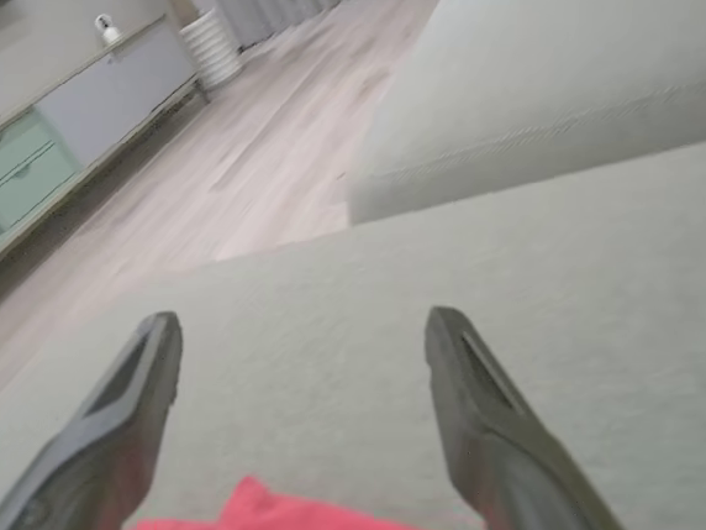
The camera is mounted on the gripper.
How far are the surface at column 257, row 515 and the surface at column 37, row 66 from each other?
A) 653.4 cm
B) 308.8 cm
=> B
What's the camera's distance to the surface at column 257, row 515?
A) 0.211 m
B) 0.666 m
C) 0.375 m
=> A
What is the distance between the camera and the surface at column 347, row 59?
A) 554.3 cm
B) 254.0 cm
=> B
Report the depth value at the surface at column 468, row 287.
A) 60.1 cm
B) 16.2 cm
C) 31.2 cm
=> C
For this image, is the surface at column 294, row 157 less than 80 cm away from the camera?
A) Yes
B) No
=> B
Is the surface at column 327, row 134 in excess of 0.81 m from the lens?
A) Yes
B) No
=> A
